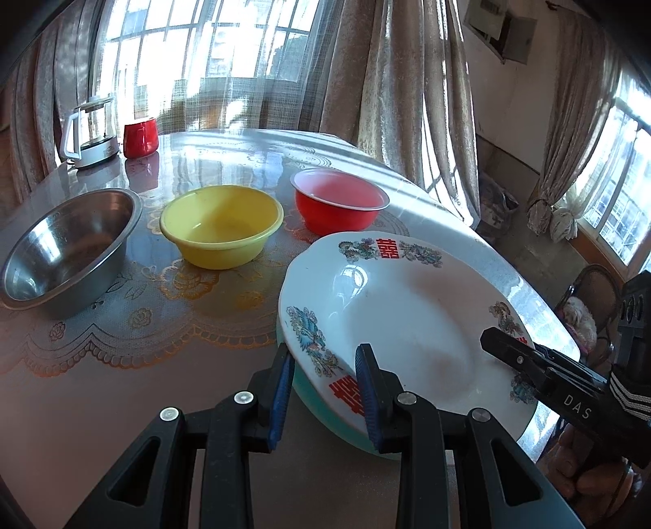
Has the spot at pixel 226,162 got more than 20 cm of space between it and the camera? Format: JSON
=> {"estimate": true}
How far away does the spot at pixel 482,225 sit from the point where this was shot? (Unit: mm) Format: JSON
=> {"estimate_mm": 1717}
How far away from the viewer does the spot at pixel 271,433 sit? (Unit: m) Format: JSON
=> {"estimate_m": 0.068}
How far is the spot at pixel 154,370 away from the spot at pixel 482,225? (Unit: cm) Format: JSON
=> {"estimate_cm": 219.5}
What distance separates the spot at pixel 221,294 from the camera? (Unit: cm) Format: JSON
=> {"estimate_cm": 19.4}
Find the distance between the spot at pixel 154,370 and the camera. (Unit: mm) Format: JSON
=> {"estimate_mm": 133}
